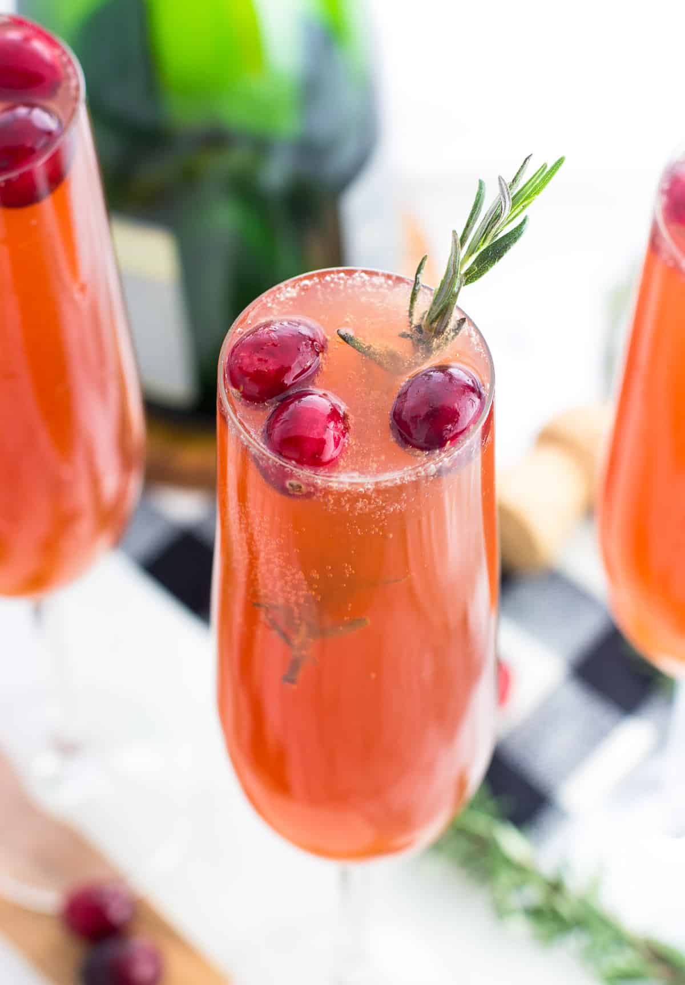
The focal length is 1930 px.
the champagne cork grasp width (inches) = 1
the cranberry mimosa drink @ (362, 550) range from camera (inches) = 13
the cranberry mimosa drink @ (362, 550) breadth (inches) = 2
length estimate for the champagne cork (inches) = 2
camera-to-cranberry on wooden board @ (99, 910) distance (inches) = 18
